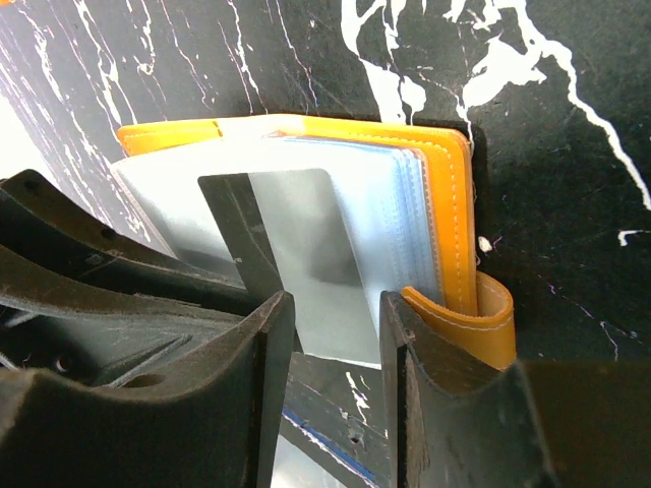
When the spot at column 136, row 59 and the spot at column 137, row 143 are compared by distance to the camera, the closer is the spot at column 137, row 143.
Of the spot at column 377, row 388 and the spot at column 24, row 235, the lower depth value goes to the spot at column 24, row 235.
Between the spot at column 283, row 147 and the spot at column 22, row 153, the one that comes first in depth is the spot at column 283, row 147.
In this image, the depth of the spot at column 244, row 247 is roughly 16.9 cm.
The distance of the spot at column 24, row 235 from the spot at column 22, row 153 is about 48.4 cm.
